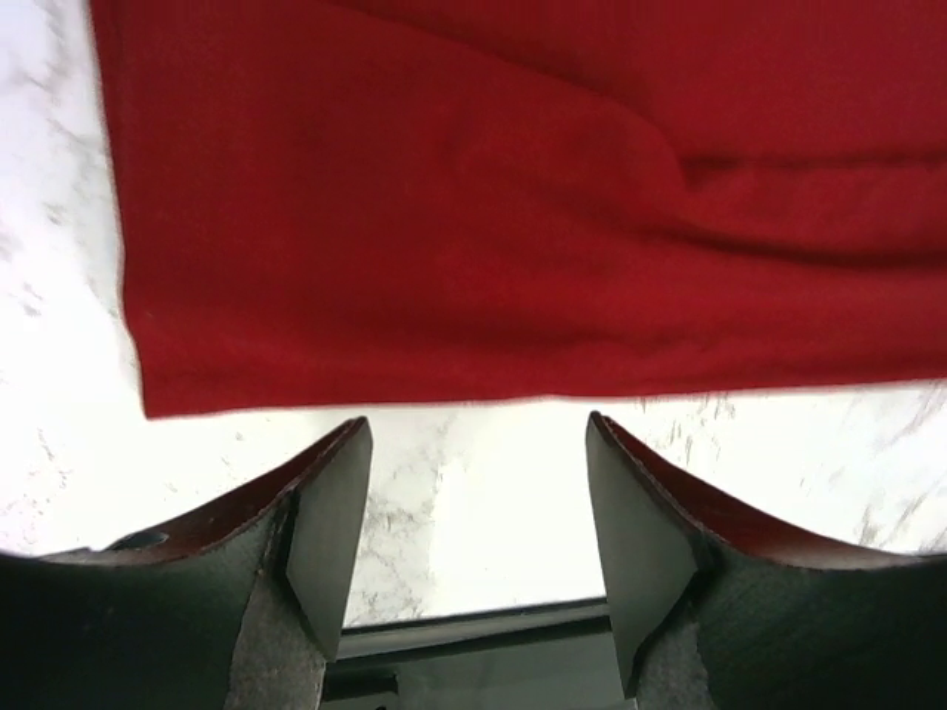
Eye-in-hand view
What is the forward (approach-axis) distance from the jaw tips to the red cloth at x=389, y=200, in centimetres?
Close to 8.8 cm.
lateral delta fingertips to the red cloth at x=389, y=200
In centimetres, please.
My estimate is 3.0 cm to the left.
